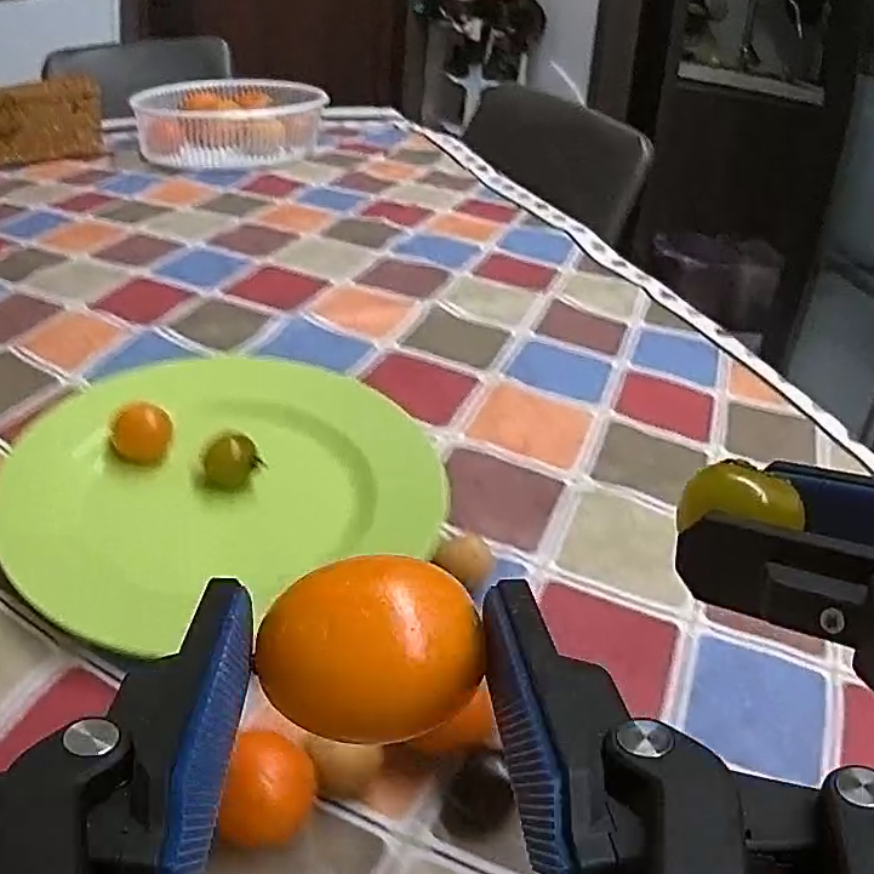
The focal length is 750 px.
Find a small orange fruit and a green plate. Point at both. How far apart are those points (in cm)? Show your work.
Small orange fruit: at (371, 649), depth ≈ 10.9 cm
Green plate: at (115, 550), depth ≈ 32.4 cm
Offset across the image ≈ 11.9 cm
Depth offset = 32.4 − 10.9 = 21.5 cm
Total distance = √(offset across the image² + depth offset²) = √(11.9² + 21.5²) = 24.6 cm
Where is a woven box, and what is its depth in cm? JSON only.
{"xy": [21, 124], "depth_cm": 86.6}
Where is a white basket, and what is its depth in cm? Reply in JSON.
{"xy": [189, 141], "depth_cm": 86.2}
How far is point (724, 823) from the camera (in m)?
0.064
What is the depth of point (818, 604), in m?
0.111
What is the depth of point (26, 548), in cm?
30.3
